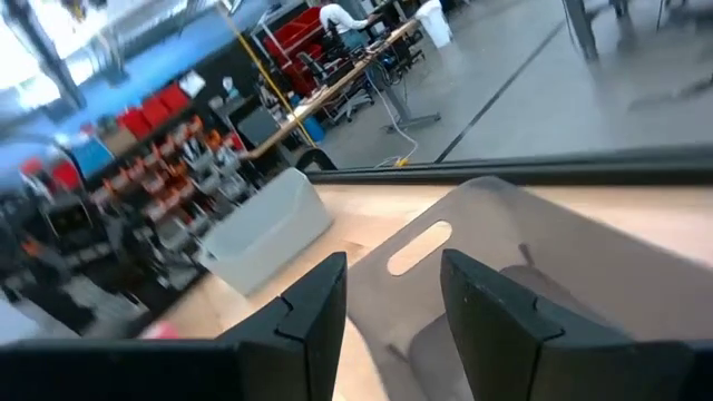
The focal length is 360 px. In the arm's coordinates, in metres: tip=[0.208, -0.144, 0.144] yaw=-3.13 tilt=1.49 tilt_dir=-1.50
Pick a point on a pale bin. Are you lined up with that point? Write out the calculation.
Pale bin: at (269, 235)
Going straight down, the gripper lands: below the picture
Offset right in the picture: about -0.228 m
Offset up in the picture: about 0.346 m
Picture right, in the arm's axes = (cos(yaw), sin(yaw)) = (cos(-3.13), sin(-3.13)) = (-1.000, -0.012)
Picture up, in the arm's axes = (-sin(yaw), cos(yaw)) = (0.012, -1.000)
Move = offset right * picture right + offset up * picture up = -0.228 * (-1.000, -0.012) + 0.346 * (0.012, -1.000) = (0.232, -0.343) m
Target = tip + move = (0.208, -0.144) + (0.232, -0.343) = (0.440, -0.487) m
Distance to move = sqrt(0.232^2 + (-0.343)^2) = 0.414 m
Lined up (within 0.02 m)? 0.414 >= 0.02, so no
